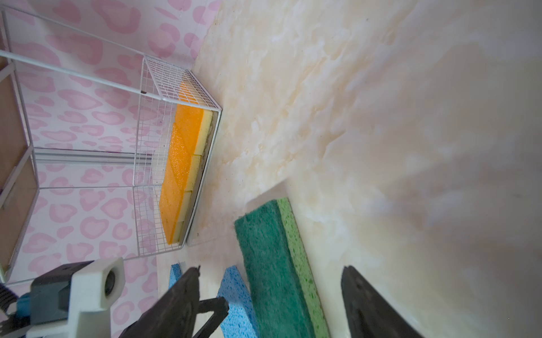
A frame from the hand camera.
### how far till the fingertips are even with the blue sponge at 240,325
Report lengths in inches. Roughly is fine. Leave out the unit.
2

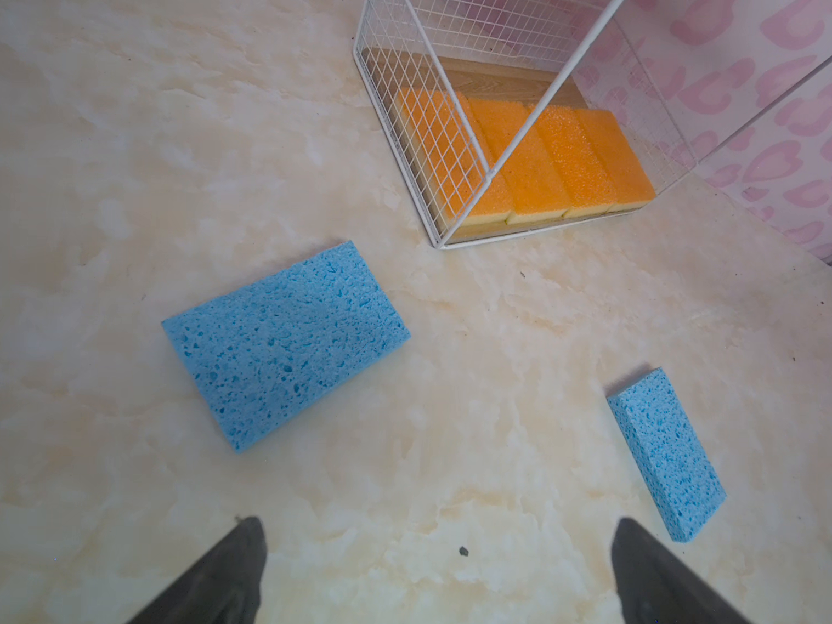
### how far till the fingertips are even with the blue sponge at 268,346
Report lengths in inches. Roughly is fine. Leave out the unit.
5

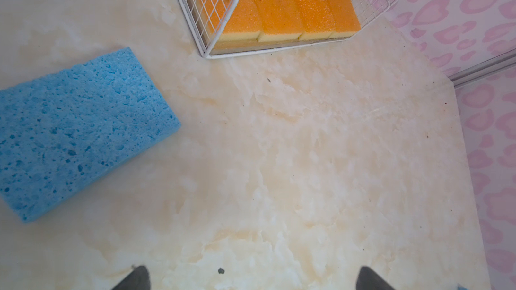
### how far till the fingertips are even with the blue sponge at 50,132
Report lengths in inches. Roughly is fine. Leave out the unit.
3

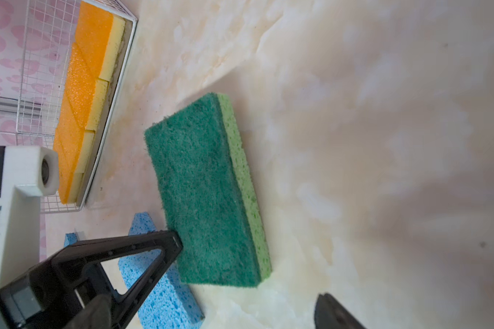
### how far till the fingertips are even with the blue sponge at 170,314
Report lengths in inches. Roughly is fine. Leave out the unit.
3

